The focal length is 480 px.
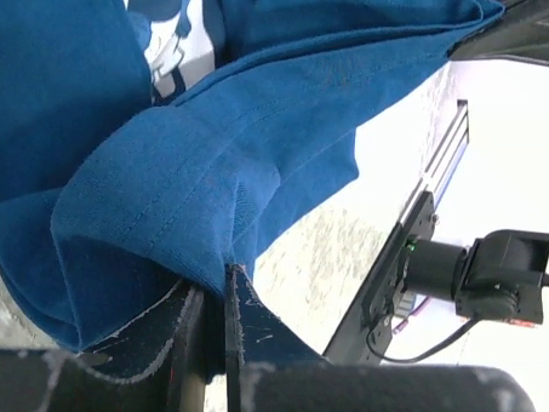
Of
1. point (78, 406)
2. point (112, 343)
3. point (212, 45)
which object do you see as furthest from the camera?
point (212, 45)

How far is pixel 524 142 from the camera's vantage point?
715mm

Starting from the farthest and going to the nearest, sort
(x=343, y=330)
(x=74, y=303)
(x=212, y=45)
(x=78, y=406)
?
1. (x=343, y=330)
2. (x=212, y=45)
3. (x=74, y=303)
4. (x=78, y=406)

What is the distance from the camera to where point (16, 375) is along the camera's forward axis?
3.1 centimetres

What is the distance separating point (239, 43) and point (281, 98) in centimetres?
6.3

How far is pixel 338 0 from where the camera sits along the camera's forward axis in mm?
228

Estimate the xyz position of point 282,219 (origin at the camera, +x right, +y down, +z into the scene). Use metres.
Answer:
(0.005, 0.009, 0.300)

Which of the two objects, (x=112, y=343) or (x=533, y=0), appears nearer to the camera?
(x=112, y=343)

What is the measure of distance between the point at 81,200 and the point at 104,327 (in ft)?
0.128

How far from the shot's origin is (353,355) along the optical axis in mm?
484

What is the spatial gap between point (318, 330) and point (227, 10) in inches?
10.82

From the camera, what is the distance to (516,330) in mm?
1007

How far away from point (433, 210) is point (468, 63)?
218mm

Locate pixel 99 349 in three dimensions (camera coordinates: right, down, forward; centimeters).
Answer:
(-2.9, 2.4, 7.7)

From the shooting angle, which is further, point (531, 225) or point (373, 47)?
point (531, 225)

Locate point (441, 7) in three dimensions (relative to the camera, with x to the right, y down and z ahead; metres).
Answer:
(0.075, -0.089, 0.220)

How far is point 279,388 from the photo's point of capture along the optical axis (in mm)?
32

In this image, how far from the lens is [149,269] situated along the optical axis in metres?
0.138

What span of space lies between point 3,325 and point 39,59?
102 millimetres

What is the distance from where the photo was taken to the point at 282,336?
87 mm

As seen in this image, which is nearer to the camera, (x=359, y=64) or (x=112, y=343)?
(x=112, y=343)

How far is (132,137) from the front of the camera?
14.8 centimetres

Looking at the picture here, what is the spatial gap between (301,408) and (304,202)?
0.284 meters
